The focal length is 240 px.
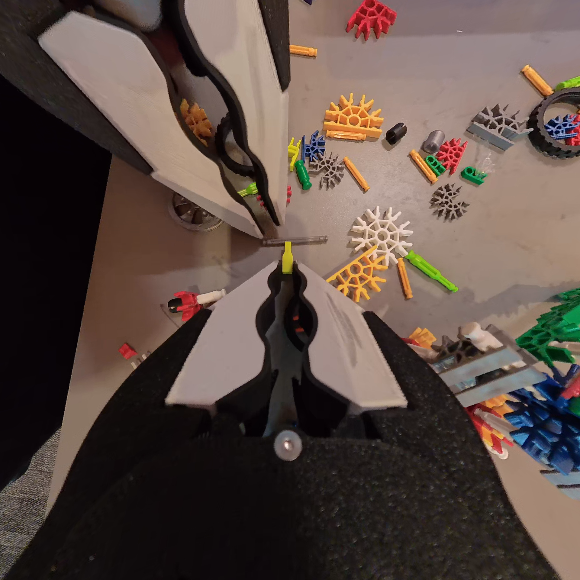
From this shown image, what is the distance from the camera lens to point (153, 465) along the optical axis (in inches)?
1.89

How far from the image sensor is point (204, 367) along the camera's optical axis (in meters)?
0.073

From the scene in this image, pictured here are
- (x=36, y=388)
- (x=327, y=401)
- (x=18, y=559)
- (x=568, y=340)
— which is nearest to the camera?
(x=18, y=559)

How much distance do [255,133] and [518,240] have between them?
0.172m

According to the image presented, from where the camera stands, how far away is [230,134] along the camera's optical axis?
0.162 metres

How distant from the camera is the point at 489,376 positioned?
3.43 inches

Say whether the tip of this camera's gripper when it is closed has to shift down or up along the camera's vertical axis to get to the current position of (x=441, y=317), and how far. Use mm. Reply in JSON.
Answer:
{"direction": "down", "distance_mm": 32}

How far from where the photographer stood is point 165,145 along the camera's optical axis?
3.62 inches

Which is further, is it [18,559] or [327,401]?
[327,401]

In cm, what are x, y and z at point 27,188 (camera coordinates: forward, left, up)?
(13.3, 14.3, 5.5)

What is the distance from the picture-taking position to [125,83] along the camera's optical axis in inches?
3.06

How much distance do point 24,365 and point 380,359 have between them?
185 millimetres

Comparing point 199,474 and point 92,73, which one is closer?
point 199,474

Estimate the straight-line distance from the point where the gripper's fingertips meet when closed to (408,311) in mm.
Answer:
79

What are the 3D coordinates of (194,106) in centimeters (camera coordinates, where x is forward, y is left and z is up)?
(15.6, 6.1, 11.8)

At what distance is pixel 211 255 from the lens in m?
0.156

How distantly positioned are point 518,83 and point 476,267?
12.8cm

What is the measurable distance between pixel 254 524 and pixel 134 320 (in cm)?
14.7

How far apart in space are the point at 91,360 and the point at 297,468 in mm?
162

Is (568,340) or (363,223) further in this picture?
(363,223)

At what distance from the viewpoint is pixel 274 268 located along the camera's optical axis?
0.123m

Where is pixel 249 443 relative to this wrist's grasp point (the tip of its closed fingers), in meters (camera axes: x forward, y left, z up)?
(-0.101, 0.009, -0.047)

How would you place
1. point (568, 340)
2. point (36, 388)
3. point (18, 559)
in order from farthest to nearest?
1. point (36, 388)
2. point (568, 340)
3. point (18, 559)

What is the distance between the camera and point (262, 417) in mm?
147

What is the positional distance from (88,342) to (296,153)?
0.177 metres

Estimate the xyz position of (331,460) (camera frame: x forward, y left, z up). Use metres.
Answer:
(0.049, -0.008, -0.034)

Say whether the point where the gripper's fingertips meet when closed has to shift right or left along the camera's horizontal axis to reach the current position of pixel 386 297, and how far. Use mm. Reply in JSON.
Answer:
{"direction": "right", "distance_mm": 60}
